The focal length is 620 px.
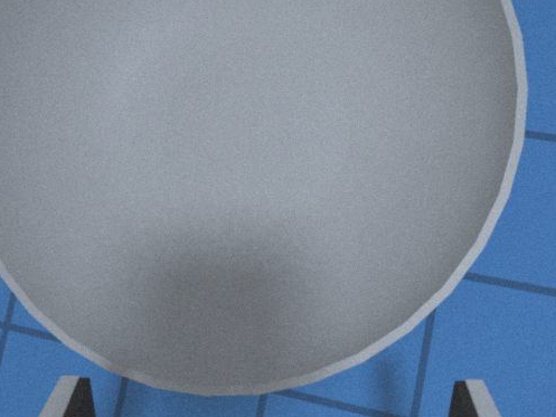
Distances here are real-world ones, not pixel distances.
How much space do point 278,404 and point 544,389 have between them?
0.332 ft

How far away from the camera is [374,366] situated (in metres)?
0.242

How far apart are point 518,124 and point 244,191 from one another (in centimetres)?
11.2

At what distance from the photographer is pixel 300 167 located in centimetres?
25.3

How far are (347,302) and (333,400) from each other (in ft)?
0.150

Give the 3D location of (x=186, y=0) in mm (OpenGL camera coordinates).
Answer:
(-39, 89, -264)

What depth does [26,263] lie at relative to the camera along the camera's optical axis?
0.746 feet

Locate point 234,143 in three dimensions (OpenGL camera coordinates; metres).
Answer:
(-0.018, 0.027, -0.259)

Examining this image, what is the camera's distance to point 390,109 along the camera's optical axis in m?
0.246

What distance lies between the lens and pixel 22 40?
0.804 feet

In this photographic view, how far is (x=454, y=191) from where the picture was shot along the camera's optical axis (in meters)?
0.218

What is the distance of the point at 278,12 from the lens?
0.855 feet

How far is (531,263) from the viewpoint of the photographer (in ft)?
0.772
